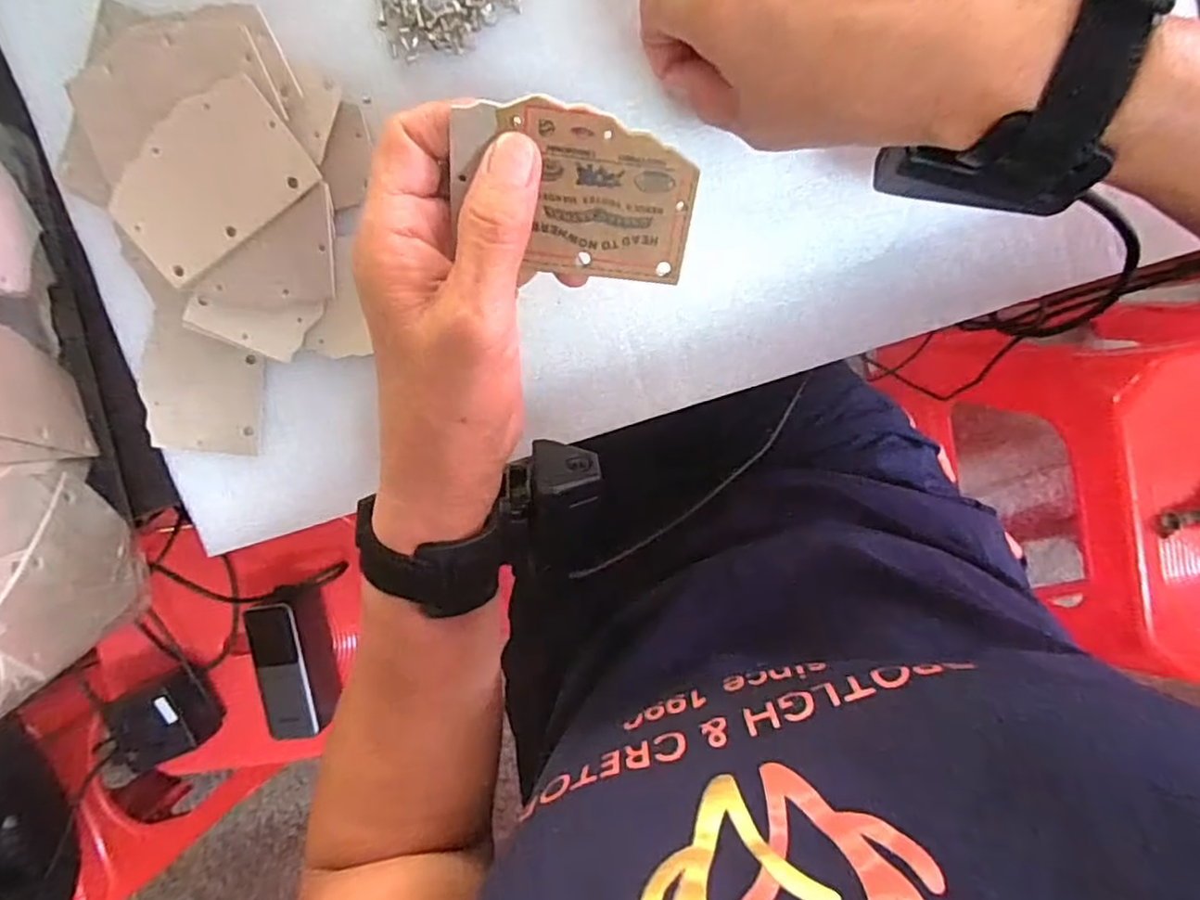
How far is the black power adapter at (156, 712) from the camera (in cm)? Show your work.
Endpoints: (114, 753), (223, 704)
Physical size ≈ 11.6 cm
Apparent size = √((223 - 114)² + (753 - 704)²) = 120 px
Focal length ≈ 640 px
Distance = focal length · physical size / apparent size = 640 · 11.6 / 120 = 61.9 cm
